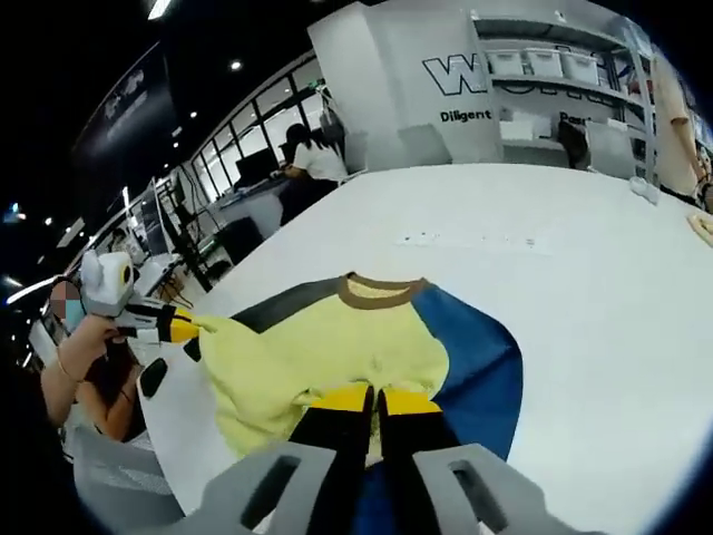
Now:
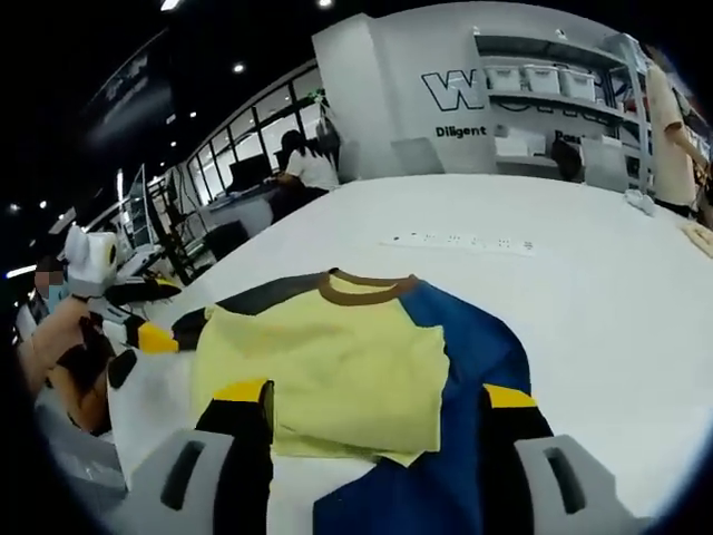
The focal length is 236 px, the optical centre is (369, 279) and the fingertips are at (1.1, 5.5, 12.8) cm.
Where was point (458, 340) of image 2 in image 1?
[463, 341]
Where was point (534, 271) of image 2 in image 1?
[536, 269]
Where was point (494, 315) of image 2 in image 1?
[495, 318]
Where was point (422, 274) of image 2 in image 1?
[432, 277]
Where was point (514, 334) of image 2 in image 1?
[511, 337]
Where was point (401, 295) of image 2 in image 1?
[414, 299]
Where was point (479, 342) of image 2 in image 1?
[481, 345]
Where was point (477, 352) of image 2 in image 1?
[479, 353]
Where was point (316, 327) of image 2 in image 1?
[340, 331]
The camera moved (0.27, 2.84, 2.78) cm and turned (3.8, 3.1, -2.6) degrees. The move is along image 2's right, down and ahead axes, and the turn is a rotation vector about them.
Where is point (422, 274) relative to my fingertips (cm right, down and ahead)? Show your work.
Same point in image 1: (432, 277)
Lens distortion: small
Corrected for the turn = (432, 277) rotated by (-3.8, -3.1, 2.6) degrees = (418, 295)
Disparity in y = 295 - 274 = 21 px
Pixels from centre = 295 - 279 = 16 px
Depth = (focal length × move down - pixels from centre × move ahead) / disparity = (236 × 2.84 - 16 × 2.78) / 21 = (670.24 - 44.48) / 21 = 625.76 / 21 = 29.8 cm
Right of the camera = (x - centre x) × depth / focal length = (422 - 369) × 29.8 / 236 = 6.7 cm
Down from the camera = (y - centre y) × depth / focal length = (274 - 279) × 29.8 / 236 = -0.6 cm
Offset = (right, down, depth) - fingertips = (6.7, -0.6, 29.8) - (1.1, 5.5, 12.8) = (5.6, -6.1, 17.0) cm
Between the fingers? no
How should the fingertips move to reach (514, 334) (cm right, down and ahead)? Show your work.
Same point in image 1: (511, 337)
Lens distortion: too large to triangulate
Estimated depth ≈ 18.1 cm
Right of the camera ≈ 13.1 cm
Down from the camera ≈ 5.0 cm
Offset = (right, down, depth) - fingertips = (13.1, 5.0, 18.1) - (1.1, 5.5, 12.8) = (12.0, -0.5, 5.3) cm
Between the fingers? no
